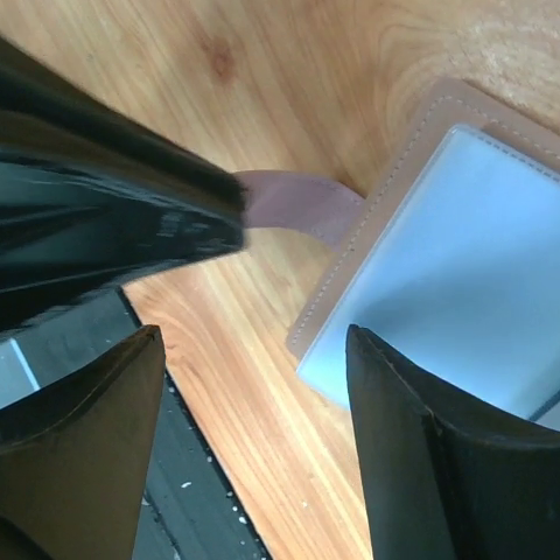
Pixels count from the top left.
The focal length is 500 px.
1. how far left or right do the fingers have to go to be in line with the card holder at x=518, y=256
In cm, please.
7.3 centimeters right
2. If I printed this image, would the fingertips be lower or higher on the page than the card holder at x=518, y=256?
lower
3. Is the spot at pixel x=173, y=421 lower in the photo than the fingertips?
yes
